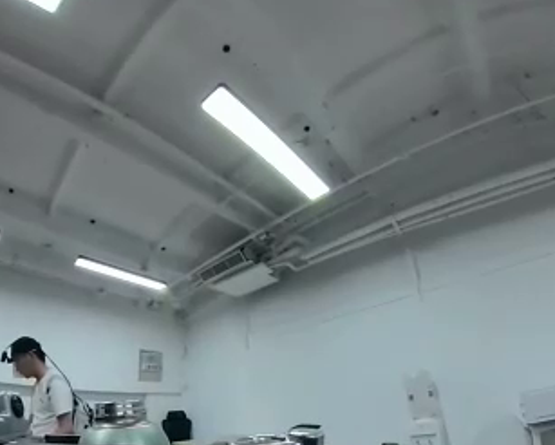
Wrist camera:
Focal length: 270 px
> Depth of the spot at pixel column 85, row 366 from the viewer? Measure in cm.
337 cm.
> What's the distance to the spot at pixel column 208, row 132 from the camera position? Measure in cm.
275 cm.
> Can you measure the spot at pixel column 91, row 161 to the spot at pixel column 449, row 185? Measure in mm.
3800 mm.
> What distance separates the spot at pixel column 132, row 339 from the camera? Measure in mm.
4122 mm.
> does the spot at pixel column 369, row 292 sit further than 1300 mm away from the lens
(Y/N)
Y.
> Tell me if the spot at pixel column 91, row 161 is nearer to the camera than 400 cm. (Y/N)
Y.
